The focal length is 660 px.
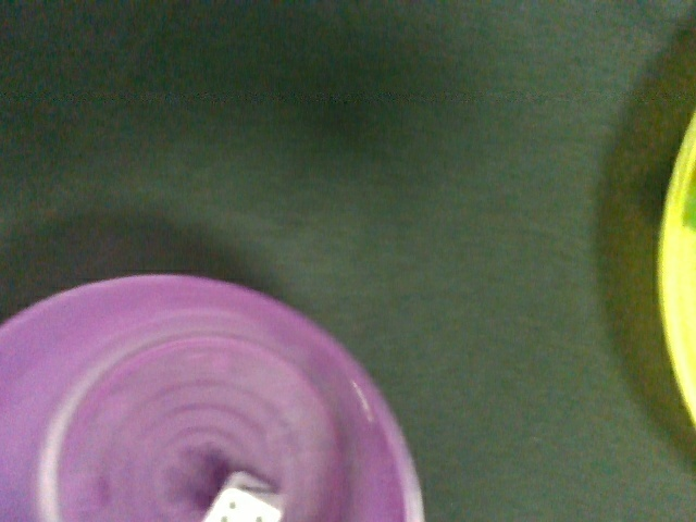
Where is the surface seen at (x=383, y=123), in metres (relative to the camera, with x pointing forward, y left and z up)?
(0.192, -0.010, 0.040)

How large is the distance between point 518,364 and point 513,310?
16 millimetres

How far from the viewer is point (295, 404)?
0.623ft

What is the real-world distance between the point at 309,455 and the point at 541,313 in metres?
0.078

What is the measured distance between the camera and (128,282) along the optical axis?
0.479 ft

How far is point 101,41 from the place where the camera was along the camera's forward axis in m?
0.195

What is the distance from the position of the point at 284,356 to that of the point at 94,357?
0.052 metres

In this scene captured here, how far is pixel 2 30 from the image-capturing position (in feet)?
0.644

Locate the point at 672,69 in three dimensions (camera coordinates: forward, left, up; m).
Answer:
(0.190, -0.092, 0.055)

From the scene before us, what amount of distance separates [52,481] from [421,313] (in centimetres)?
11.5

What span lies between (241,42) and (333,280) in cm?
7.4

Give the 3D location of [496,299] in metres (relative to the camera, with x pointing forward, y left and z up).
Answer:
(0.191, -0.042, -0.011)

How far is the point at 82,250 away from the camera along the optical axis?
195 millimetres

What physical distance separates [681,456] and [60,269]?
18.6cm

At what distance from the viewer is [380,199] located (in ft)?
0.631

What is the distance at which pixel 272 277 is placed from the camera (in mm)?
193

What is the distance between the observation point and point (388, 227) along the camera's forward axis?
0.192 metres

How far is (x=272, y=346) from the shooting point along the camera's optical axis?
18.9 centimetres
